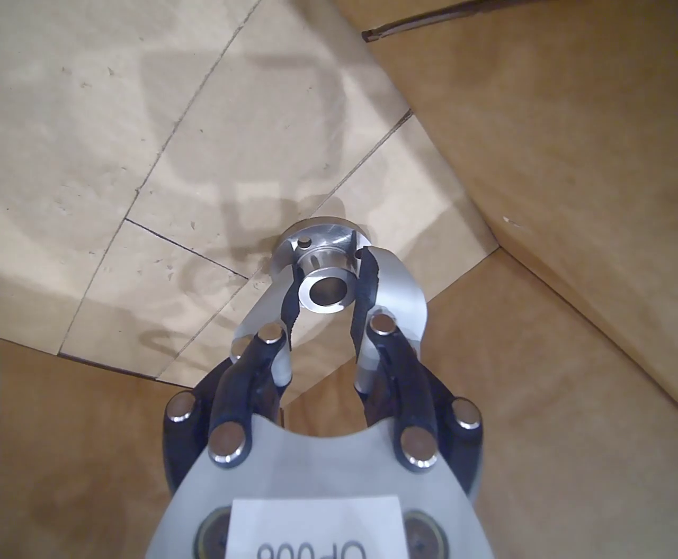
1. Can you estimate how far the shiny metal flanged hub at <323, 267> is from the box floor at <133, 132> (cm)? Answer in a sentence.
The box floor at <133, 132> and the shiny metal flanged hub at <323, 267> sit about 8.6 cm from each other.
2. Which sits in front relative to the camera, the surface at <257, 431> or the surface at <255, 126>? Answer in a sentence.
Between the surface at <257, 431> and the surface at <255, 126>, the one that comes first in depth is the surface at <257, 431>.
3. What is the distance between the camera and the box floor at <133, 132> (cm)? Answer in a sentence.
The z-distance from the camera to the box floor at <133, 132> is 8.6 cm.
